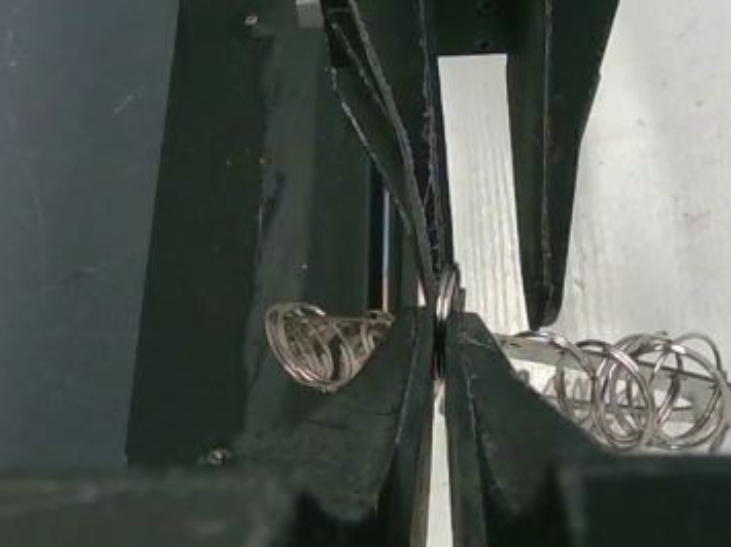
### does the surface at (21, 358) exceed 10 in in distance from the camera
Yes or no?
yes

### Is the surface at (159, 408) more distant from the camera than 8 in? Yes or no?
yes

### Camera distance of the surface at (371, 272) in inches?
The depth is 15.3 in.

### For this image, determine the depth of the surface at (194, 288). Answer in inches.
Approximately 17.0 in.

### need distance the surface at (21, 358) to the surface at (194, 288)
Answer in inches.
approx 4.6 in

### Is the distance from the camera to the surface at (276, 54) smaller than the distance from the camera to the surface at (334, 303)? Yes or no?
no

